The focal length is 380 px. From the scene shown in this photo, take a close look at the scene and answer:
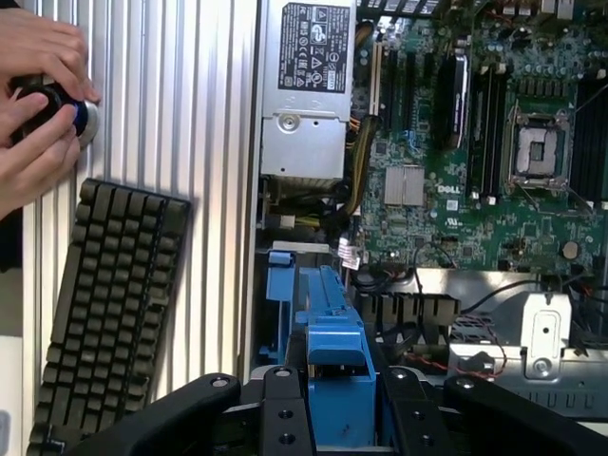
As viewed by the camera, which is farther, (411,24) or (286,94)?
(411,24)

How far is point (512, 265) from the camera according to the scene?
17.26 inches

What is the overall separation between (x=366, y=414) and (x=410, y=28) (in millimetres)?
441

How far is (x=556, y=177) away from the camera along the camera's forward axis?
436 mm

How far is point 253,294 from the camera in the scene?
28.8 cm

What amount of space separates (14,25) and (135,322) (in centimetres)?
34.5

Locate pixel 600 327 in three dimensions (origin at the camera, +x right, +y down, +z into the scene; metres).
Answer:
(0.353, 0.113, 0.438)

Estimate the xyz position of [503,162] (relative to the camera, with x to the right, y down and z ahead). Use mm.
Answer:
(235, -81, 435)

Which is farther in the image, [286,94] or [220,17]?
[220,17]

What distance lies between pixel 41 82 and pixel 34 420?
0.387 meters

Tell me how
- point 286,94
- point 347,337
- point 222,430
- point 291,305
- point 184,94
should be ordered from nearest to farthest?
1. point 222,430
2. point 347,337
3. point 286,94
4. point 291,305
5. point 184,94

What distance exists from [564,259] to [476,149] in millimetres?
176

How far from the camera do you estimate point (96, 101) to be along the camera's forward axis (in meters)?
0.441

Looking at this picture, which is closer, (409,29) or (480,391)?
(480,391)

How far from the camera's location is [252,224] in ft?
0.931

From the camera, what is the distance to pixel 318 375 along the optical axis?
0.117m

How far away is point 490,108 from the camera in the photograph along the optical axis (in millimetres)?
420

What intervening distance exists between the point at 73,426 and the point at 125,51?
0.447 m

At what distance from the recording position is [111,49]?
44.3 cm

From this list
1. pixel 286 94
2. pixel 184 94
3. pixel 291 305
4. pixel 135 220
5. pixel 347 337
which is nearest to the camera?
pixel 347 337

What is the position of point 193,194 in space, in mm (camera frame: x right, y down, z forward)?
(-134, -46, 455)

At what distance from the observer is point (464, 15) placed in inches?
14.76

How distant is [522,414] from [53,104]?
0.489m
